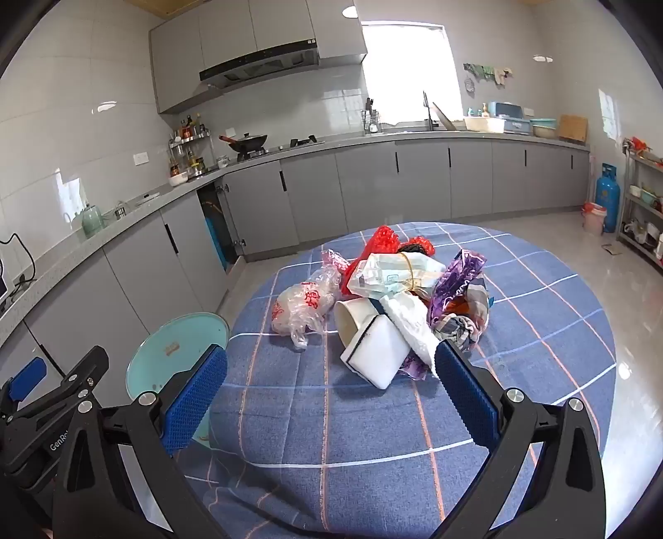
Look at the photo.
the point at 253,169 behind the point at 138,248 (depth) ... 86 cm
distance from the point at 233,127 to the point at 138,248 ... 169 cm
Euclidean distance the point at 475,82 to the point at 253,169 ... 231 cm
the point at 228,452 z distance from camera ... 20 cm
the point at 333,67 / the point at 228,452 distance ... 251 cm
